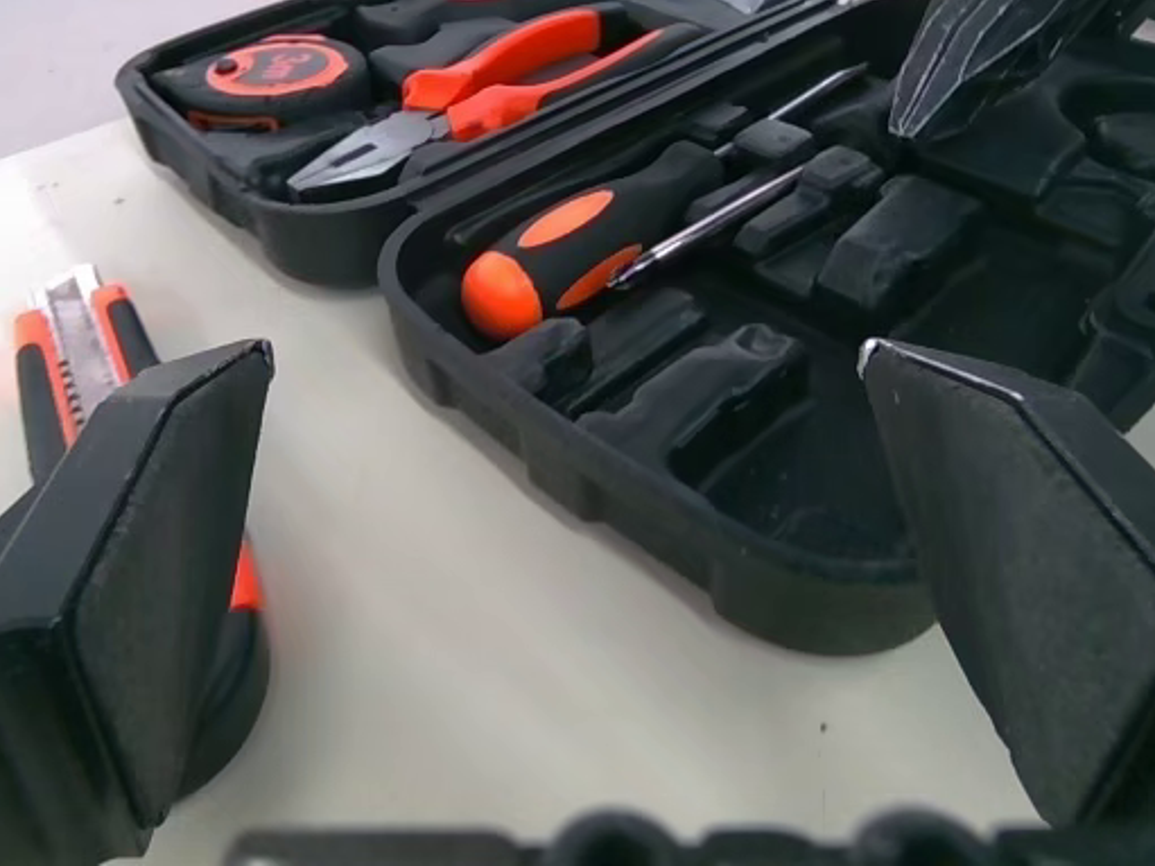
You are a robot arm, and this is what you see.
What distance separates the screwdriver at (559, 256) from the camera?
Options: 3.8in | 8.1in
8.1in
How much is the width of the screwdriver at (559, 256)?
0.8in.
